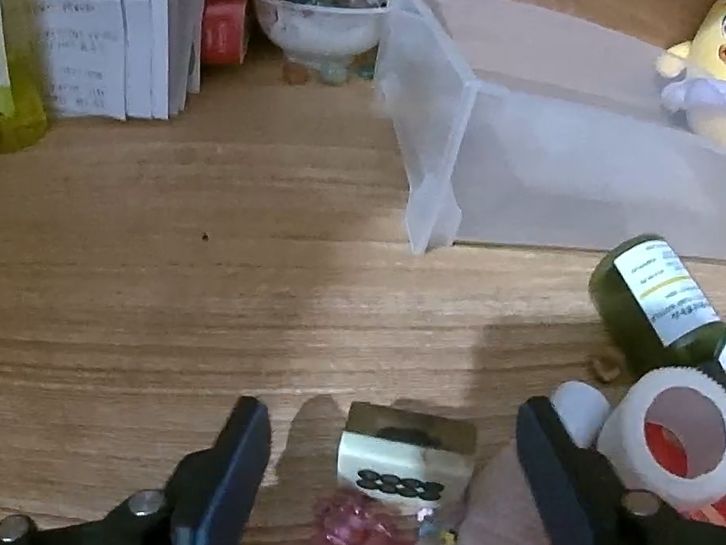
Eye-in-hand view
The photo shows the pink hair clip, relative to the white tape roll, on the left.
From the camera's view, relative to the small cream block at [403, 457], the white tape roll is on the right.
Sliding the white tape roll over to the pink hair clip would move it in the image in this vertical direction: down.
